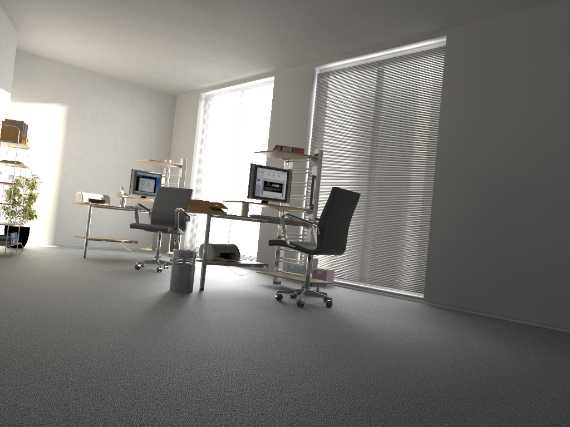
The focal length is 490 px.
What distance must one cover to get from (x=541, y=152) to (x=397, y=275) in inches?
78.4

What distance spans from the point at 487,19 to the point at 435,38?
0.59 meters

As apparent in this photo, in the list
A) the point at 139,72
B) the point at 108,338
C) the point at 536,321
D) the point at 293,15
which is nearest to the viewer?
the point at 108,338

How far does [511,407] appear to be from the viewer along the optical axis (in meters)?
2.05

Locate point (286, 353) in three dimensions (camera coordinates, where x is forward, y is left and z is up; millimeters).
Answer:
(2574, -7, -733)

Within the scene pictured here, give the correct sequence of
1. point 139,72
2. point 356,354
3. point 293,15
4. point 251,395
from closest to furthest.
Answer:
point 251,395 → point 356,354 → point 293,15 → point 139,72

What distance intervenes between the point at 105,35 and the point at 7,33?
3.92 ft

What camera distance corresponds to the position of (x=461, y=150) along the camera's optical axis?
16.9 feet

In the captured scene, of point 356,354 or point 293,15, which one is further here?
point 293,15

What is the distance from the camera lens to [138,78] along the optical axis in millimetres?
8488

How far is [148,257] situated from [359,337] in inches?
206

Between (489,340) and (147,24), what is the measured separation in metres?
5.17

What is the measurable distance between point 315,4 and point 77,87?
15.9 feet

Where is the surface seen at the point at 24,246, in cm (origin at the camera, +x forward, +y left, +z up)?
(753, 397, -50)

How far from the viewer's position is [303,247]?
430 cm

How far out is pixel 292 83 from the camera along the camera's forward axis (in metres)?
7.12

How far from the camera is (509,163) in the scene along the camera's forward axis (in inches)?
188

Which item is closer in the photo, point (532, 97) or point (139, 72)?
point (532, 97)

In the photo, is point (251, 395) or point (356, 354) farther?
point (356, 354)

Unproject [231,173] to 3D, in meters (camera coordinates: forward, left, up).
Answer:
(8.08, 0.87, 0.65)

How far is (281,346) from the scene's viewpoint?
272cm

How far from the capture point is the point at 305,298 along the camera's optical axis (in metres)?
4.78

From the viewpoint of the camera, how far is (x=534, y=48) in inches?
185
